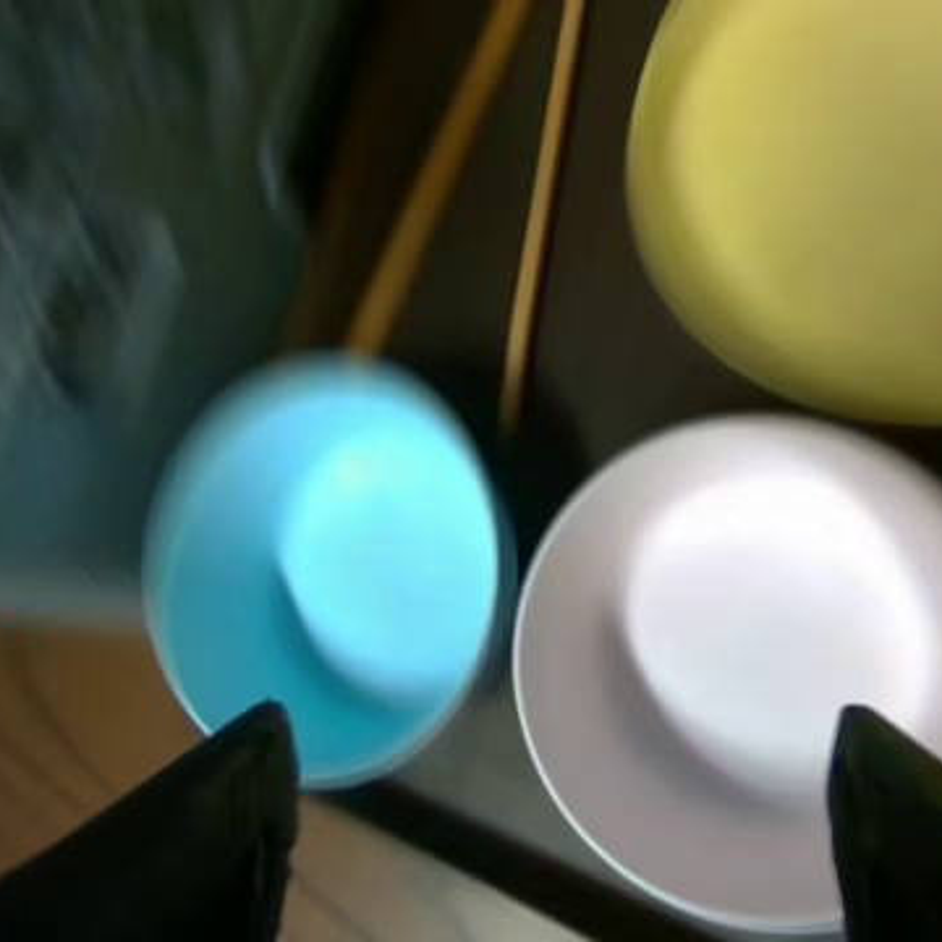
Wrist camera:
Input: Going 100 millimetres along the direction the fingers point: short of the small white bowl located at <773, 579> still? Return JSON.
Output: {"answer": true}
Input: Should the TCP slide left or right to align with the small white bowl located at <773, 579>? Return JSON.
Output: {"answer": "right"}
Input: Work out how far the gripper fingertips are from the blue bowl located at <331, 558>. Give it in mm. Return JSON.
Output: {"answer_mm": 223}
